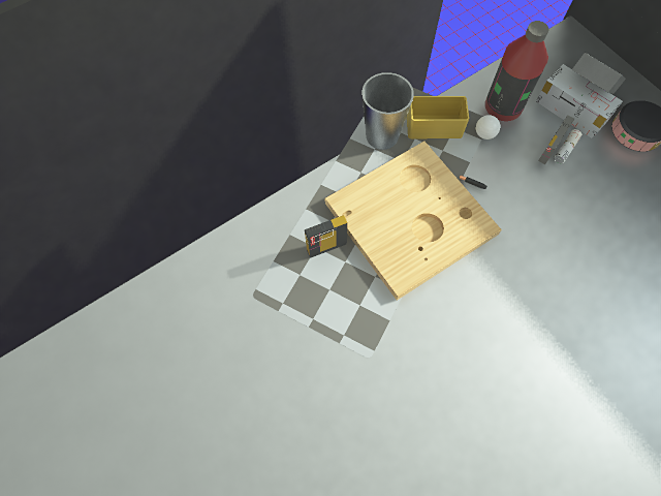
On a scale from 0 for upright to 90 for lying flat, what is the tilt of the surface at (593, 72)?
43 degrees
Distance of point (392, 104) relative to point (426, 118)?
80 millimetres
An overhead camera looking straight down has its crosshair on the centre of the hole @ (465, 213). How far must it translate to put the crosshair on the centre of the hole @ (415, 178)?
99 millimetres
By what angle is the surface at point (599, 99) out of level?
0 degrees
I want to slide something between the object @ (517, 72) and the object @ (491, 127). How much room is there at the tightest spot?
20 millimetres
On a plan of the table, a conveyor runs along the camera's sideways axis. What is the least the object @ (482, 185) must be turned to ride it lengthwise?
27 degrees
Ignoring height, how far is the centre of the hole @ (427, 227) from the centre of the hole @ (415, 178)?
90 millimetres
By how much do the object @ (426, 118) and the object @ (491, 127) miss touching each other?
19 millimetres
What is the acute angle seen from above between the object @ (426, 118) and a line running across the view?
0 degrees
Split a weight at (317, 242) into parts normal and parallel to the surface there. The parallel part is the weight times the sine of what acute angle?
90 degrees
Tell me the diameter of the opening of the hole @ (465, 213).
21 millimetres
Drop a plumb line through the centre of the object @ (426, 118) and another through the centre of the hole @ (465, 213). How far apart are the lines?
181 millimetres
